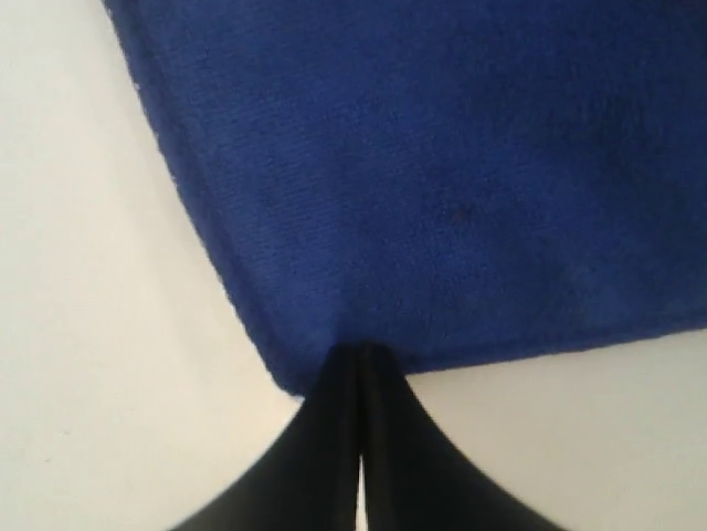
Between the spot at pixel (307, 374) and the spot at pixel (329, 66), the nearer to the camera turns out to be the spot at pixel (329, 66).
Seen from the camera, of the spot at pixel (354, 436) and the spot at pixel (192, 95) the further one is the spot at pixel (192, 95).
The scene depth at the spot at pixel (434, 59) is 10.2 centimeters.
The camera is separated from the spot at pixel (463, 75) by 10.3 centimeters.
The distance between the lens and the spot at pixel (194, 45) is 10.3 centimeters.
Between the spot at pixel (354, 436) and the spot at pixel (307, 374), the distance is 4.2 centimeters.
